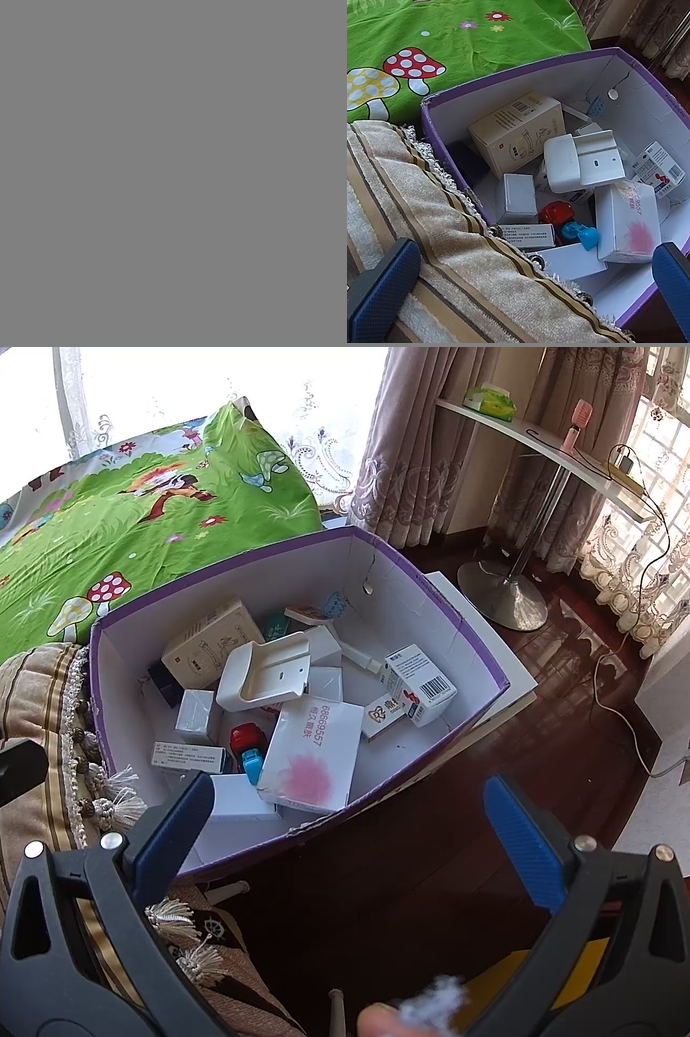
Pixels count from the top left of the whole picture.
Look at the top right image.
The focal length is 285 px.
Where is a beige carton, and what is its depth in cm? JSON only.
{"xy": [515, 129], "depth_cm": 28.9}
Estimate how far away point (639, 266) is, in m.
0.283
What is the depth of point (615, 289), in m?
0.273
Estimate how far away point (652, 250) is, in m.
0.268
